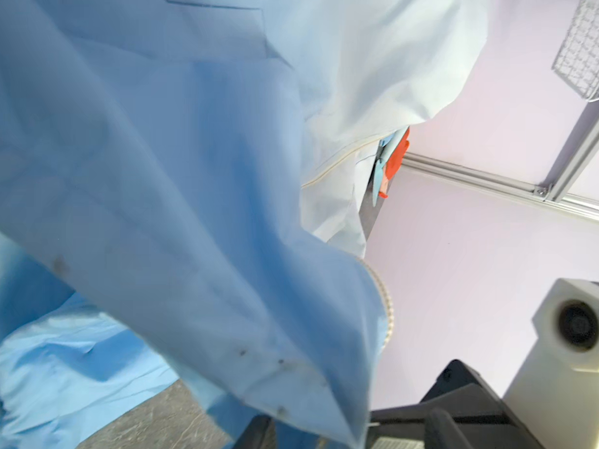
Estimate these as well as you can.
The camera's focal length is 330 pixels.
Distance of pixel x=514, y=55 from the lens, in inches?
about 21.7 inches
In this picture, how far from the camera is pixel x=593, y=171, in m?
about 0.624 meters
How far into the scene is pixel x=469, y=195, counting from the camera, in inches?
about 32.3 inches
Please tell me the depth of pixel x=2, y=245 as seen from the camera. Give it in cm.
about 18.9 centimeters
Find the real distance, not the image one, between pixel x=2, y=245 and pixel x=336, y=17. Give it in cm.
about 27.6 centimeters
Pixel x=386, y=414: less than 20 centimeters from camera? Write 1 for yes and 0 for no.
1
